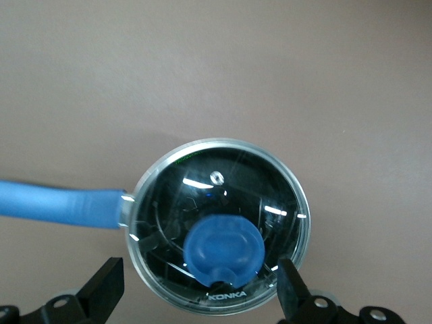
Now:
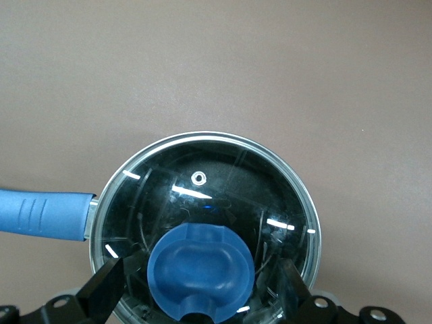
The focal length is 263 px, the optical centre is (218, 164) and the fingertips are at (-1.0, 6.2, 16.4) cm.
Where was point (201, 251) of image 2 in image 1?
[224, 236]
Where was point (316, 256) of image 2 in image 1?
[306, 237]
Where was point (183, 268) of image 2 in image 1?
[210, 248]
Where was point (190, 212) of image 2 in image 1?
[210, 203]
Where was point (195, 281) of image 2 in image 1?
[219, 257]
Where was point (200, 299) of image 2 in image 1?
[223, 270]
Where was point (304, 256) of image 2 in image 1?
[296, 237]
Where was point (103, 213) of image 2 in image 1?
[137, 206]
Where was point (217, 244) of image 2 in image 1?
[236, 230]
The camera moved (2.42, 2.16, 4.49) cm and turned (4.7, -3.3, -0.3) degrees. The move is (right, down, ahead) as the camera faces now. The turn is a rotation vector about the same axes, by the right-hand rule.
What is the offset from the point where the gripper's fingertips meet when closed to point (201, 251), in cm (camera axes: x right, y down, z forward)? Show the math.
In image 1: (224, 236)
Lens distortion: small
With the camera's turn undone = (224, 236) rotated by (-4.7, 3.3, 0.3) degrees = (239, 260)
Shift in x = 239 - 201 = 38 px
Pixels from centre = 239 - 218 = 21 px
Depth = (focal length * move right - pixels from centre * move ahead) / shift = (263 * 2.42 - 21 * 4.49) / 38 = (636.46 - 94.29) / 38 = 542.17 / 38 = 14.3 cm
Right of the camera = (x - centre x) * depth / focal length = (201 - 218) * 14.3 / 263 = -0.9 cm
Down from the camera = (y - centre y) * depth / focal length = (251 - 164) * 14.3 / 263 = 4.7 cm
Offset = (right, down, depth) - fingertips = (-0.9, 4.7, 14.3) - (-1.0, 6.2, 16.4) = (0.1, -1.5, -2.1) cm
Between the fingers? maybe
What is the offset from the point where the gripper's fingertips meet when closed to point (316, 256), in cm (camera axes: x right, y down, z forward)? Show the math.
In image 1: (306, 237)
Lens distortion: small
With the camera's turn undone = (306, 237) rotated by (-4.7, 3.3, 0.3) degrees = (325, 263)
Shift in x = 325 - 316 = 9 px, too small to triangulate
Depth ~ 18.7 cm
Right of the camera = (x - centre x) * depth / focal length = (316 - 218) * 18.7 / 263 = 7.0 cm
Down from the camera = (y - centre y) * depth / focal length = (256 - 164) * 18.7 / 263 = 6.5 cm
Offset = (right, down, depth) - fingertips = (7.0, 6.5, 18.7) - (-1.0, 6.2, 16.4) = (8.0, 0.3, 2.3) cm
Between the fingers? no
